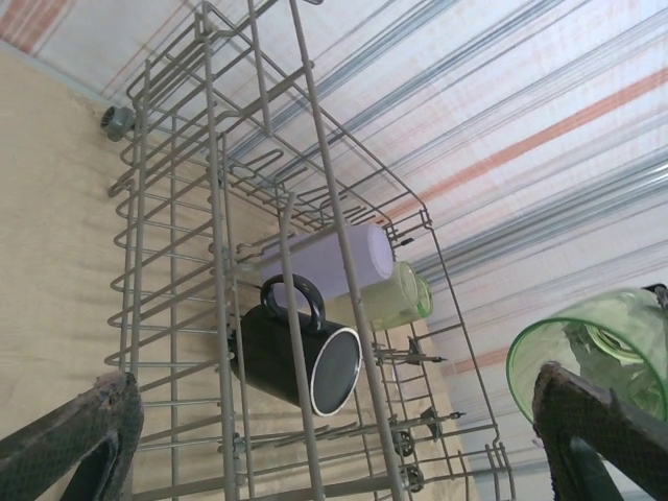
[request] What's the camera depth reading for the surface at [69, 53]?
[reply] 40.9 centimetres
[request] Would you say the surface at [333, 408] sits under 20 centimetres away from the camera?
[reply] no
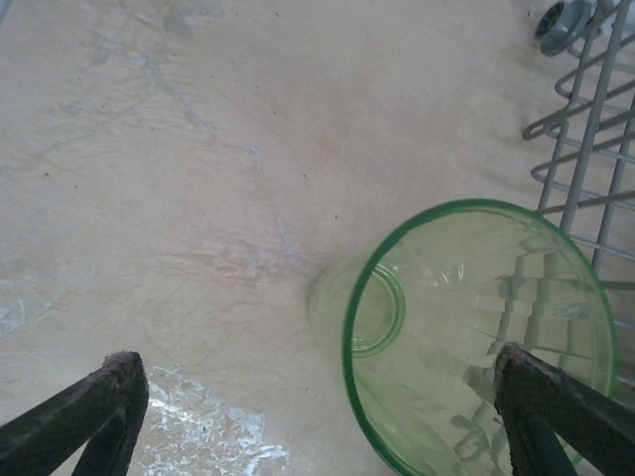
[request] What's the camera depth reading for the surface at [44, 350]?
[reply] 21.3 centimetres
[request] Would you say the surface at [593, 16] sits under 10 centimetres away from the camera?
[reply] no
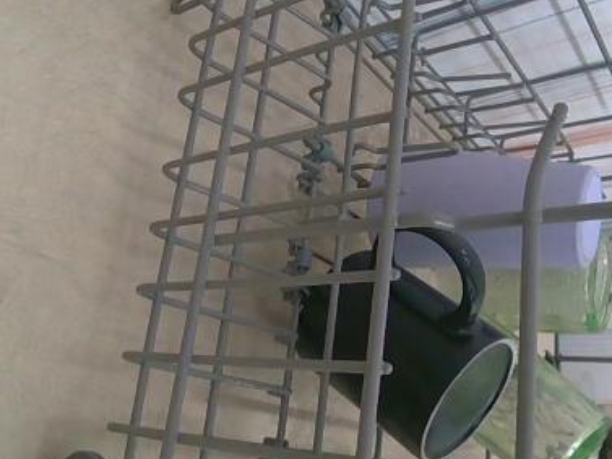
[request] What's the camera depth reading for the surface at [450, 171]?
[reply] 40.0 centimetres
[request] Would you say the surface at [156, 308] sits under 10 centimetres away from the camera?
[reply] no
